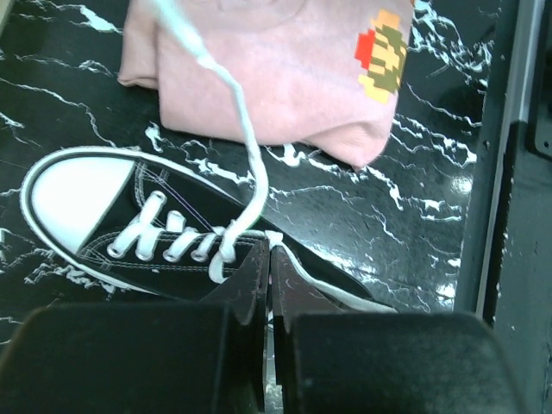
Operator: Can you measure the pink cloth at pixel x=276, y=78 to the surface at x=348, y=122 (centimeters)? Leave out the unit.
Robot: 6.6
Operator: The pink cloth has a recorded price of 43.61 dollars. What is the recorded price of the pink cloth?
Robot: The recorded price of the pink cloth is 43.61 dollars.
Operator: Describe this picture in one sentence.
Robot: A dark gripper is at the white lace of a black sneaker with a white toe, which lies on a black marble-patterned surface beside a folded pink cloth.
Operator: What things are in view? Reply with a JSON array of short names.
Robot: ["black sneaker with white toe", "white shoelace", "folded pink cloth", "black marble-patterned surface", "dark gripper"]
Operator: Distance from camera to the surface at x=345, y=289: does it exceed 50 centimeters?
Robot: No
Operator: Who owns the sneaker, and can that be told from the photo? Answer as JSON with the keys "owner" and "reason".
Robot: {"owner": null, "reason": "The photo does not show who owns the sneaker, so it can't be told."}
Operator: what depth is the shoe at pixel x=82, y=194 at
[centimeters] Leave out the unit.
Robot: 20.4
